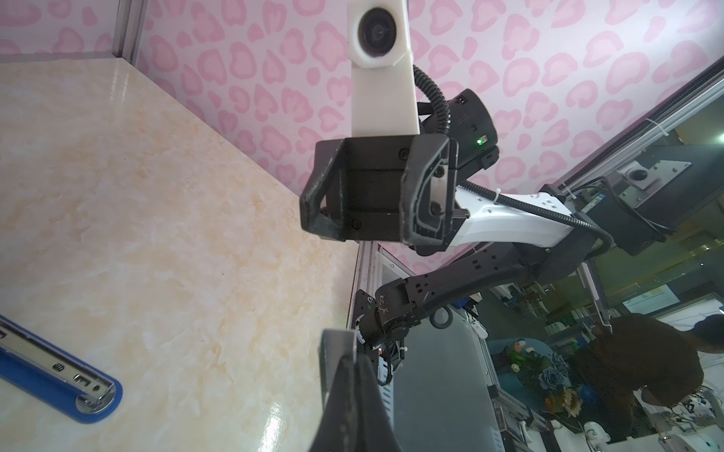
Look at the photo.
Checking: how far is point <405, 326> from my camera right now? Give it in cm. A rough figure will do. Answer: 45 centimetres
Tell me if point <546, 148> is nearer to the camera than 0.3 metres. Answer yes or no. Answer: no
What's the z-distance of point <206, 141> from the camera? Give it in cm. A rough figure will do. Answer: 59 centimetres
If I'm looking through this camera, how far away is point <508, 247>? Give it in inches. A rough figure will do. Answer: 16 inches
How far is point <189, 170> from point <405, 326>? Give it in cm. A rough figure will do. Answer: 50 centimetres
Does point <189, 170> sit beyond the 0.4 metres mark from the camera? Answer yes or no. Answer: yes
